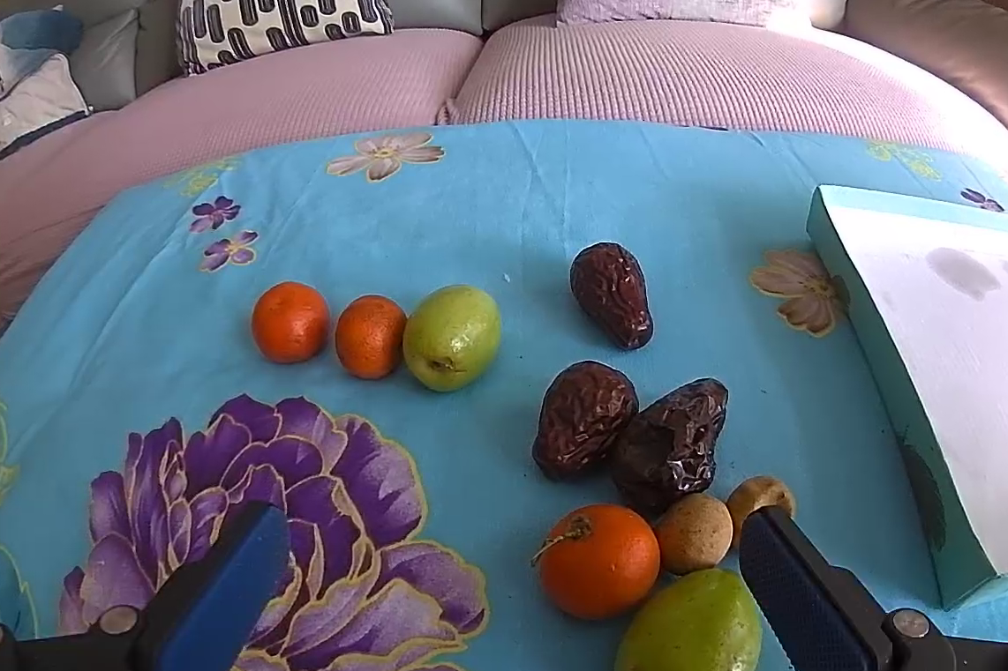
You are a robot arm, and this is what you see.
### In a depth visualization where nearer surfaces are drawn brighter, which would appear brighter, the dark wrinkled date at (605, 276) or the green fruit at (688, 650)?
the green fruit

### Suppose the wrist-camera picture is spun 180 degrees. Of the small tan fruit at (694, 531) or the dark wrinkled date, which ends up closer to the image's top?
the small tan fruit

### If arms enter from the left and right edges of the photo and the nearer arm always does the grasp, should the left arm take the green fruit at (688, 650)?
no

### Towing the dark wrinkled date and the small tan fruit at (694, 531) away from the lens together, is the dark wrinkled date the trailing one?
no

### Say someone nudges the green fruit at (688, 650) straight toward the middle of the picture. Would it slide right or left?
left

